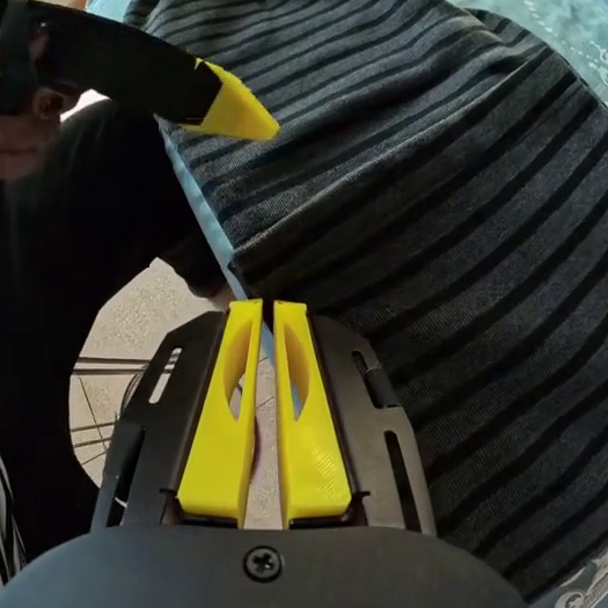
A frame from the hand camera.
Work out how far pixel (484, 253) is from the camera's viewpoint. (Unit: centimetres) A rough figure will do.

Estimated at 17cm.

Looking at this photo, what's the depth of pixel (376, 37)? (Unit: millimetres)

It's roughly 218mm from the lens.

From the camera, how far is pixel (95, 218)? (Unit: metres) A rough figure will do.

Roughly 0.22m.

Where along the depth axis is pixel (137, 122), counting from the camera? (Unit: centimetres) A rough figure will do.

Somewhere near 23cm.

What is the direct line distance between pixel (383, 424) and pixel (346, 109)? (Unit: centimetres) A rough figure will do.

They're about 21cm apart.

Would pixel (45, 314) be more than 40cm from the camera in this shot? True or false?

false

